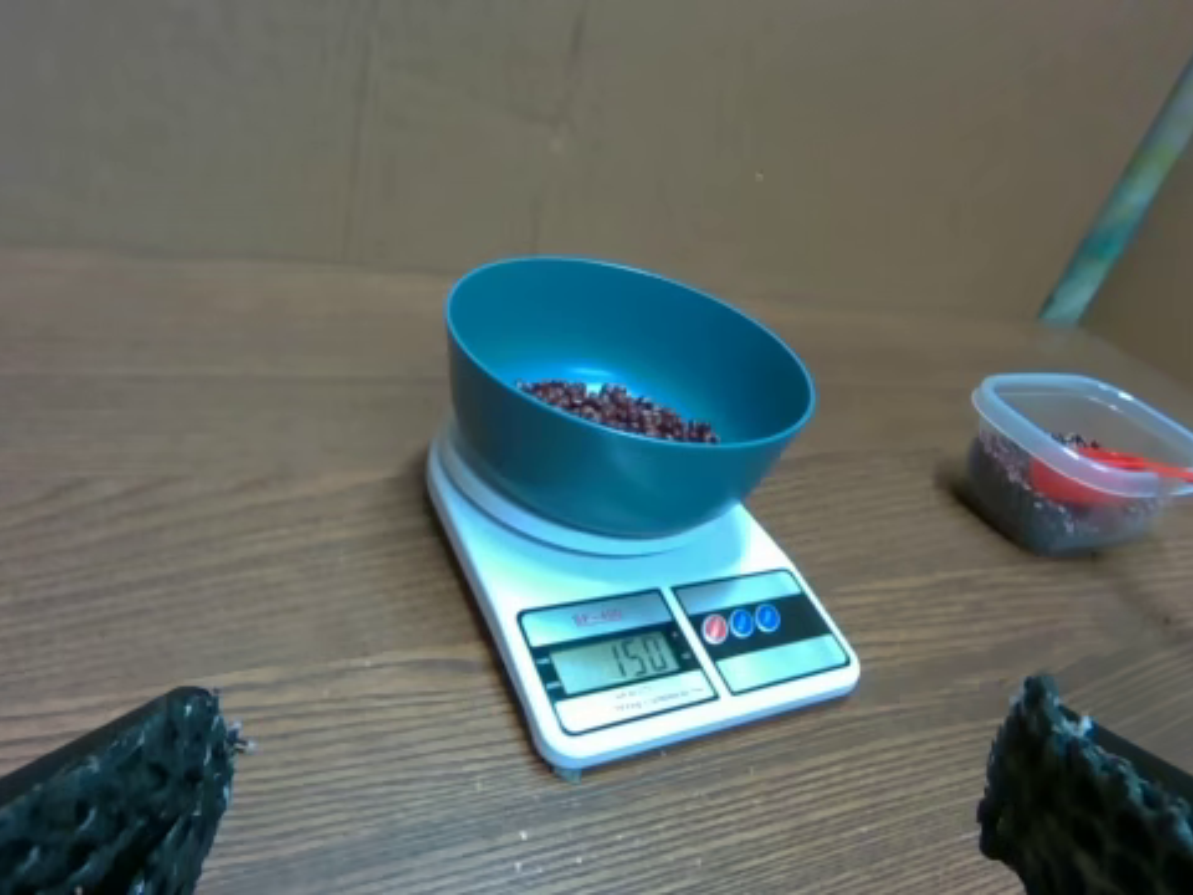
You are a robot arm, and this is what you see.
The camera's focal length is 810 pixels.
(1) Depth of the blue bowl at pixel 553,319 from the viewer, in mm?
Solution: 424 mm
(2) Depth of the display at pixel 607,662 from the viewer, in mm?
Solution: 314 mm
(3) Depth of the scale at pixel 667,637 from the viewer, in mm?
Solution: 333 mm
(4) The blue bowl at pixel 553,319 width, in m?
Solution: 0.135 m
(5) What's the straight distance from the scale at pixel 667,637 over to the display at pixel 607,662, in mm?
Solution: 31 mm
